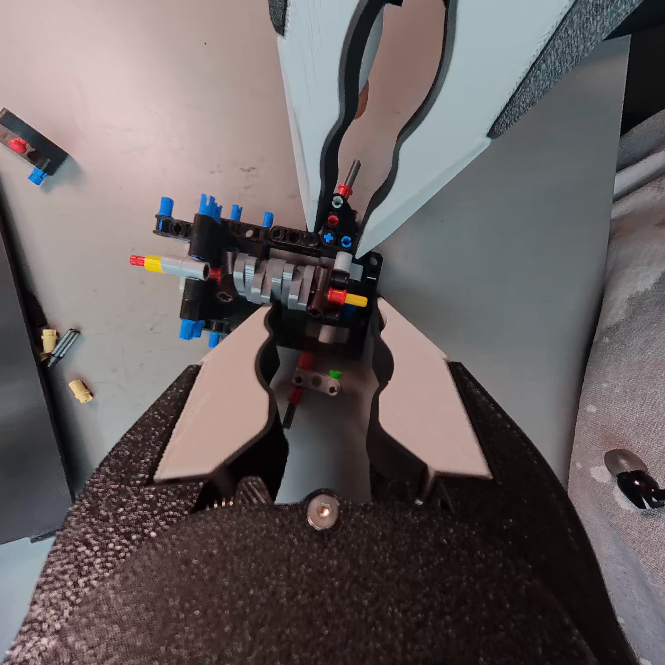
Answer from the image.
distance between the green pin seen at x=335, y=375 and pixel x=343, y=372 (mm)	17
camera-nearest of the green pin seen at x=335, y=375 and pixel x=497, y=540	pixel x=497, y=540
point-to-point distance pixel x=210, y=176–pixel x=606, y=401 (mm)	232
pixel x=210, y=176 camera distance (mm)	157
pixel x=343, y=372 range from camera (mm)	151
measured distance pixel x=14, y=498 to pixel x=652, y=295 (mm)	310
